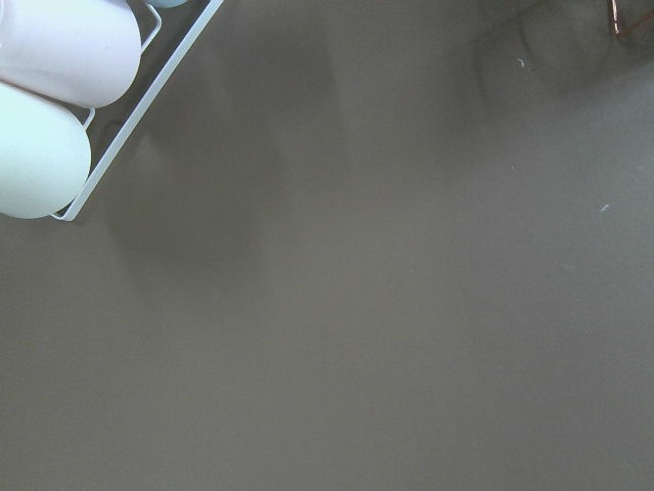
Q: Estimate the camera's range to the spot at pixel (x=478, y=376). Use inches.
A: 15 inches, roughly.
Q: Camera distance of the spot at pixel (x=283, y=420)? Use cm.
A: It's about 37 centimeters away.
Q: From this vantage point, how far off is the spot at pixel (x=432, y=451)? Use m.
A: The camera is 0.37 meters from the spot at pixel (x=432, y=451).
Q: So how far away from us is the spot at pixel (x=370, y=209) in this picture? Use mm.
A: It's about 380 millimeters away.
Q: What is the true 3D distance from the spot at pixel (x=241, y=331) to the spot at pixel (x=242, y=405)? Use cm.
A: Around 6 centimeters.
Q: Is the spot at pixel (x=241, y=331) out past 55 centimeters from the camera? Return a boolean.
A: False
